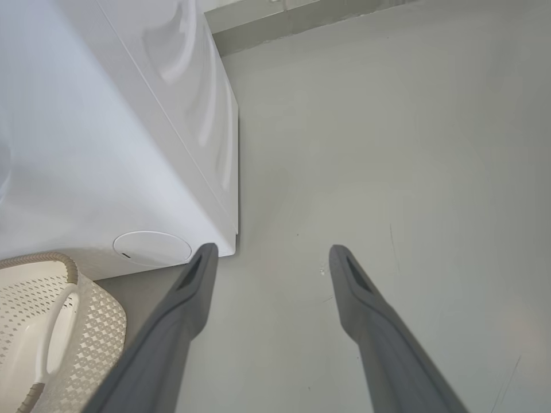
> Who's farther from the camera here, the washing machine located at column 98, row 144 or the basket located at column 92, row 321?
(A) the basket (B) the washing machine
(A)
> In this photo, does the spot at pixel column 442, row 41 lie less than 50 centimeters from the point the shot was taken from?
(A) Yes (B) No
(B)
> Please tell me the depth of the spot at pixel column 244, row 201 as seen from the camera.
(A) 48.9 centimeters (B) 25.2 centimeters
(A)
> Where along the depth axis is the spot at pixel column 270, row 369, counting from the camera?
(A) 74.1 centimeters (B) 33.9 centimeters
(B)
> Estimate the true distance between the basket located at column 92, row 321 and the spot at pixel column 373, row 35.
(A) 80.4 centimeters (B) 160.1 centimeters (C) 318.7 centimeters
(A)
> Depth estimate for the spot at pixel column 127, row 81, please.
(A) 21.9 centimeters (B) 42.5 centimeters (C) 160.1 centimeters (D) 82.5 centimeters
(A)
